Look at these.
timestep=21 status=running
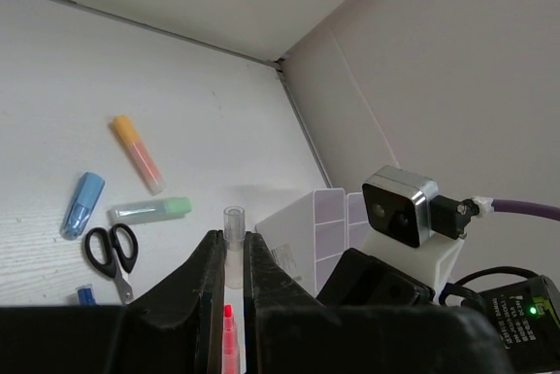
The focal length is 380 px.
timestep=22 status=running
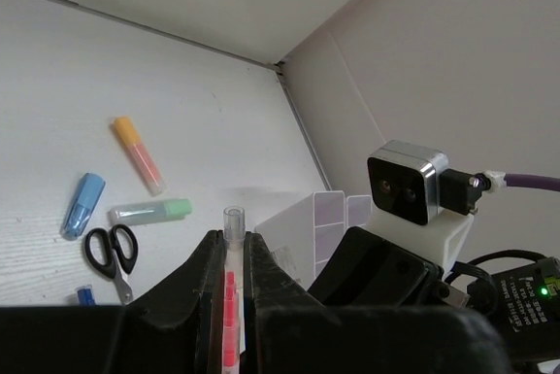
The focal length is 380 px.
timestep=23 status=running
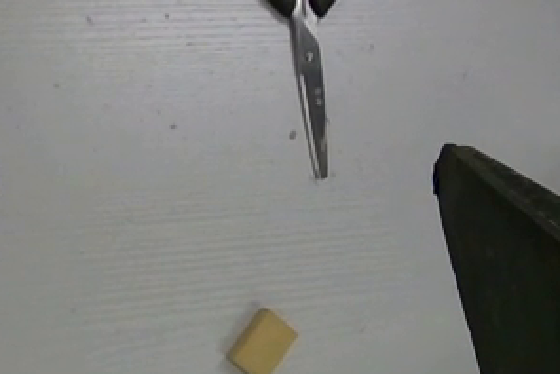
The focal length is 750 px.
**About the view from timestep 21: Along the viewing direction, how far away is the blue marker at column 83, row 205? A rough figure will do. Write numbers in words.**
Forty-four centimetres.

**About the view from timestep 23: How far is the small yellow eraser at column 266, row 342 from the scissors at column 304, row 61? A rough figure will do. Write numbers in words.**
Sixteen centimetres.

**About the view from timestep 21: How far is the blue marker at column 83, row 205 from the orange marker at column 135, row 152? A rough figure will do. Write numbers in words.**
Twelve centimetres.

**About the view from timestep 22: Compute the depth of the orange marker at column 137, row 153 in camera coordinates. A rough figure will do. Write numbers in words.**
Fifty-two centimetres.

